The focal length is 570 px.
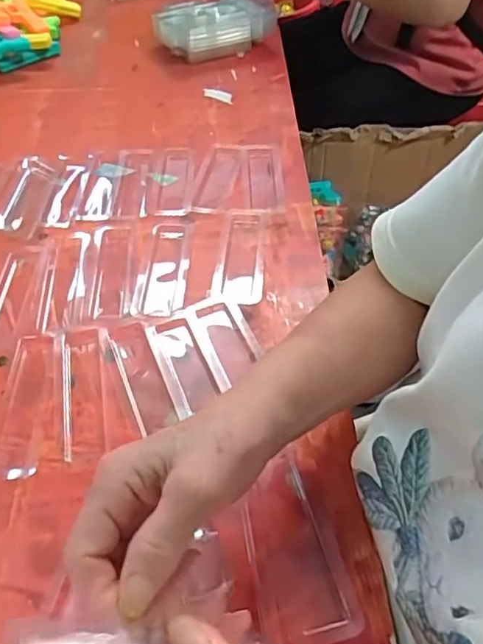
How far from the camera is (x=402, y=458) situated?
33.9 cm

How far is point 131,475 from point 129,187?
468 millimetres

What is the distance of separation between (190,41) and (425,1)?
1.116 feet

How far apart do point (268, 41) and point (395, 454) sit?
77.2 centimetres

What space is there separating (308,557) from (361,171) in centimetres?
77.9

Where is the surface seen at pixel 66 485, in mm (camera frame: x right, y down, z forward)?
(-128, 119, 416)

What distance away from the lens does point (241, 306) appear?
1.743 ft

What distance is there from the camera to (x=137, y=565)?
0.832 feet

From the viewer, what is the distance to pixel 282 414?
30.9cm

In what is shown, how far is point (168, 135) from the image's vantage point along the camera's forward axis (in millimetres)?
738

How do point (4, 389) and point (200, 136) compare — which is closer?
point (4, 389)

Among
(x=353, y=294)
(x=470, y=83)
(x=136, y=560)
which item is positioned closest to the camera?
(x=136, y=560)

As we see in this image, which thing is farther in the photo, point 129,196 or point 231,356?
point 129,196

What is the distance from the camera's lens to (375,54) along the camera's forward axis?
1.069 meters

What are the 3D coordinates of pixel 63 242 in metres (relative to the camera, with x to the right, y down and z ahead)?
(-0.188, -0.084, 0.585)

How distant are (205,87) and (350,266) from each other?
459mm

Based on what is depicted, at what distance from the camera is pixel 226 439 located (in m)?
0.278

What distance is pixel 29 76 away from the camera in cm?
84.6

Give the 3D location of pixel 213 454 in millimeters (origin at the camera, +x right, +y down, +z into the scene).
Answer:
(-13, 62, 270)

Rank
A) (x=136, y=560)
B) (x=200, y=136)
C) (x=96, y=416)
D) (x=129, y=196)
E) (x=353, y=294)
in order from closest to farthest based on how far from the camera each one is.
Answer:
(x=136, y=560), (x=353, y=294), (x=96, y=416), (x=129, y=196), (x=200, y=136)

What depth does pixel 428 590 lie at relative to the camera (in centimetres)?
30.5

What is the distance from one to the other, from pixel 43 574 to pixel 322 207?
2.438 feet

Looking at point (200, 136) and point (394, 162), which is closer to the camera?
point (200, 136)
